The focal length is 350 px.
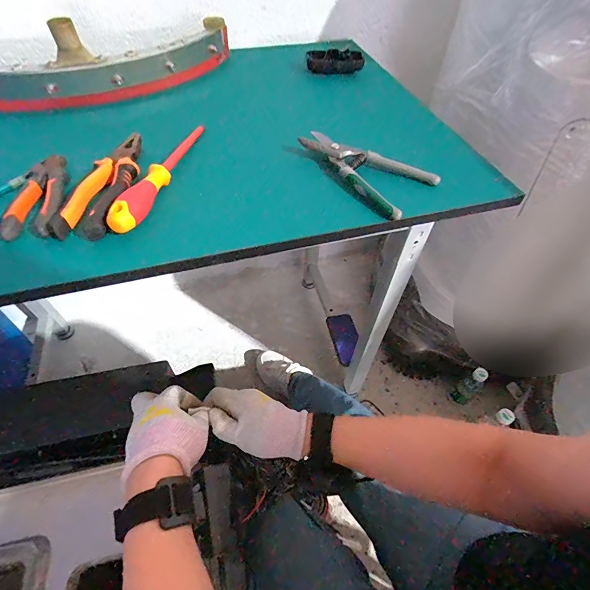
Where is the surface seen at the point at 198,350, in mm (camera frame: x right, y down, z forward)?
(-315, 180, 1133)

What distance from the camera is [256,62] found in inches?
27.68

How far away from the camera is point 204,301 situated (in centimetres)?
129.6

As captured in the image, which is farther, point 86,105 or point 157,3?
point 157,3

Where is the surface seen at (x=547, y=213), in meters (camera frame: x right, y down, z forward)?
(0.505, -0.162, 0.695)

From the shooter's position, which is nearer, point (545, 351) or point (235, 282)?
point (545, 351)

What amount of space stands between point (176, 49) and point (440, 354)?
956 mm

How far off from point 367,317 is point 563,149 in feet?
2.444

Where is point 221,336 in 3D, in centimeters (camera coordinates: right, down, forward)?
(-24.1, 13.8, 114.9)

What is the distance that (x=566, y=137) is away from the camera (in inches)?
23.07

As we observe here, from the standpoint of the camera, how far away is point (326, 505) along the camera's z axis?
1.568 feet

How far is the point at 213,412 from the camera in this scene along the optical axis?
0.405 m

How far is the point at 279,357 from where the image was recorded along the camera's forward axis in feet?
3.492

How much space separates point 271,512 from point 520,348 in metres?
0.763

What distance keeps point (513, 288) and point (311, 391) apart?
536mm

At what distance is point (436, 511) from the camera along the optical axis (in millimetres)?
408

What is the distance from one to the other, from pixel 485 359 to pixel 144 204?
36.97 inches

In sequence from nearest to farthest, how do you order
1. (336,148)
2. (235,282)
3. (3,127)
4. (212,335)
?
1. (336,148)
2. (3,127)
3. (212,335)
4. (235,282)

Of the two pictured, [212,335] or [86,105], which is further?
[212,335]

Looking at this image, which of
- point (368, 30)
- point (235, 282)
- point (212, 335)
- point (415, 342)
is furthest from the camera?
point (235, 282)

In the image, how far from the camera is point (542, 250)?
0.750 metres

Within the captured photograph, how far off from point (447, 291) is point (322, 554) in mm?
685

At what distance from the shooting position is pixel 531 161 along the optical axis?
62.6 centimetres
